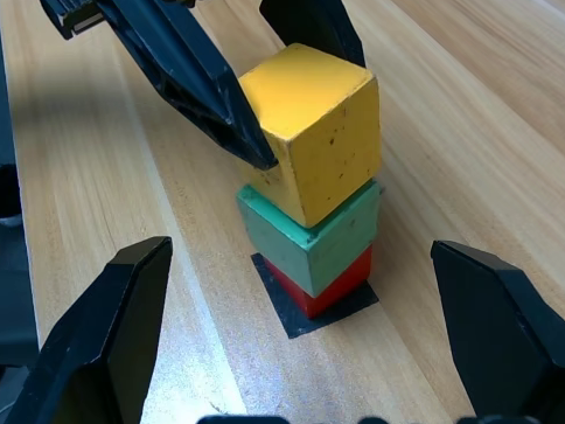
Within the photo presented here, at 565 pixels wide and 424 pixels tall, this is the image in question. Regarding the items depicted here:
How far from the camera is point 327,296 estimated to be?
219mm

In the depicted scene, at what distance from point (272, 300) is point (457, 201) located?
114 millimetres

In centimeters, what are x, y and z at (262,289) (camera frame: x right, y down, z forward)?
(-1.1, 4.1, 24.2)

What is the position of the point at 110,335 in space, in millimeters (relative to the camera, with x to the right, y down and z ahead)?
(-32, 23, 82)

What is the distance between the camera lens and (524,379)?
0.284ft

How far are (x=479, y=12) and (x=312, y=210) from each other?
0.268 m

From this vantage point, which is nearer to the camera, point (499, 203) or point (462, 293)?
point (462, 293)

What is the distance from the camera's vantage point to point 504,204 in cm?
25.0

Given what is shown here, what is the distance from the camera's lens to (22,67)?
14.92 inches

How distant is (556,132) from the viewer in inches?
10.74

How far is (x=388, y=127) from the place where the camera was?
0.960 feet

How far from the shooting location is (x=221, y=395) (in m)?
0.212

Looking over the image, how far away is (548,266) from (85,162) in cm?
28.1

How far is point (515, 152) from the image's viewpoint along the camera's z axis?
269mm

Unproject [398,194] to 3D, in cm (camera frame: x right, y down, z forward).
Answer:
(6.5, -1.0, 26.4)

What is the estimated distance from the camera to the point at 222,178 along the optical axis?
287 mm

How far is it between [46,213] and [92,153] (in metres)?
0.052

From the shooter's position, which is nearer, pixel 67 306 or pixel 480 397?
pixel 480 397

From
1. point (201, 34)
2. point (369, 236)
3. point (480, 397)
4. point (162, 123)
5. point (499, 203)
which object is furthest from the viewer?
point (162, 123)

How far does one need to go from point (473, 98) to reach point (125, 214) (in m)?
0.229

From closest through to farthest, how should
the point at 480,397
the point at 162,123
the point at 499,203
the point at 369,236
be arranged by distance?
1. the point at 480,397
2. the point at 369,236
3. the point at 499,203
4. the point at 162,123

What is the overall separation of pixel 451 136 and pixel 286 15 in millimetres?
148
